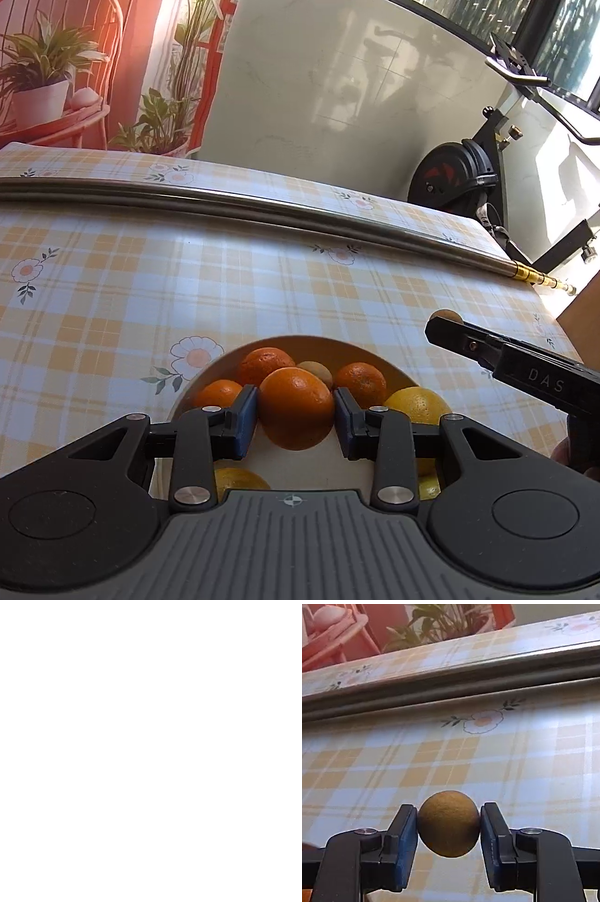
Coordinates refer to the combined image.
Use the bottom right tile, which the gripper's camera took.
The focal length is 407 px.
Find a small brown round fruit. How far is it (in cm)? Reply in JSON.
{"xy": [449, 831], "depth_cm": 13.0}
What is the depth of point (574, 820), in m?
0.198
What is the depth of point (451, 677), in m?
0.333
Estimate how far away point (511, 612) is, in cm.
126.3
